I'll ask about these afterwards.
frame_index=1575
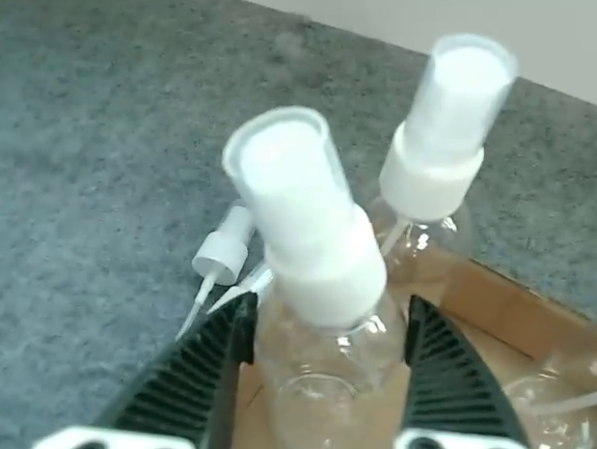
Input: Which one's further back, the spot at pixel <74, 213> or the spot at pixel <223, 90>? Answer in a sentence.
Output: The spot at pixel <223, 90> lies farther out.
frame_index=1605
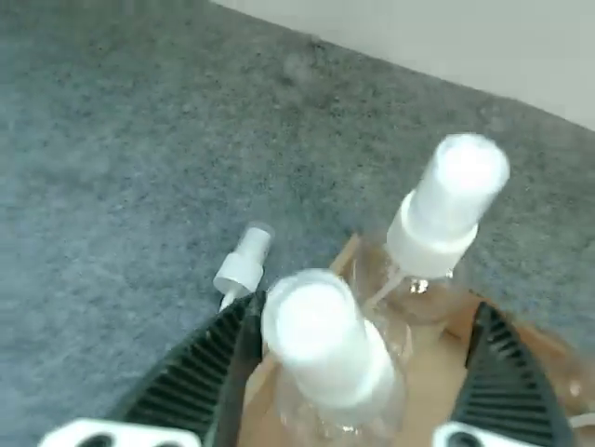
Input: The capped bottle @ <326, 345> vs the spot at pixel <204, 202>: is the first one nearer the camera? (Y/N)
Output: Y.
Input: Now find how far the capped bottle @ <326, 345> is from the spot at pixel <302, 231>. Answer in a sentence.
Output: They're about 17.4 cm apart.
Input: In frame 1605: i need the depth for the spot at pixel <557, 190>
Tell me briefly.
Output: About 26.6 cm from the camera.
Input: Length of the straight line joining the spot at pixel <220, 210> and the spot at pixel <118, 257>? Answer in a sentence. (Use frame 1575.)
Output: It's about 5.6 cm.
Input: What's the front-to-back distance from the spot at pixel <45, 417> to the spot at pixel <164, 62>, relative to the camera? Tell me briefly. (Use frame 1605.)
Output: Estimated 12.3 cm.
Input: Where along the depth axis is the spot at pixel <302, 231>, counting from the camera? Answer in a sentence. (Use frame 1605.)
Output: The depth is 25.0 cm.
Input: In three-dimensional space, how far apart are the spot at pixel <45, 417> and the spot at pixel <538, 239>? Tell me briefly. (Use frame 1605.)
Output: 27.8 cm
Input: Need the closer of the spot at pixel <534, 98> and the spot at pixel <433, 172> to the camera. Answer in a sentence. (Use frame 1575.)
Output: That's the spot at pixel <433, 172>.
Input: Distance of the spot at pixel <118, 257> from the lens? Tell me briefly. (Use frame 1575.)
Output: Roughly 22.4 cm from the viewpoint.
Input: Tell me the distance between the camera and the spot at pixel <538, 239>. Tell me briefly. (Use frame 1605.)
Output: Roughly 24.9 cm.
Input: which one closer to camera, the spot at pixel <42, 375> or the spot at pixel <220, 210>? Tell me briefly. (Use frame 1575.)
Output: The spot at pixel <42, 375>, by the look of it.
